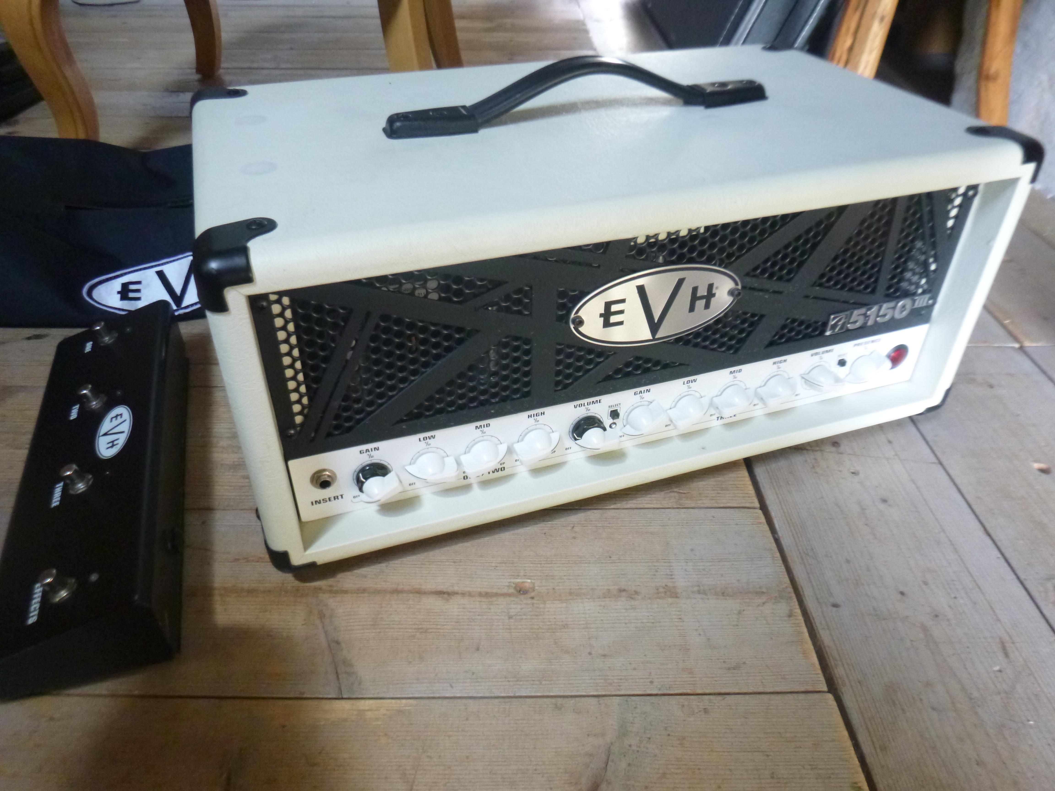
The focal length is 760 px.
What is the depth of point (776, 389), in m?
0.581
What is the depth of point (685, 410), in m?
0.557
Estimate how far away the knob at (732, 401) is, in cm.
57.7
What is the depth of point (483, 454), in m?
0.515
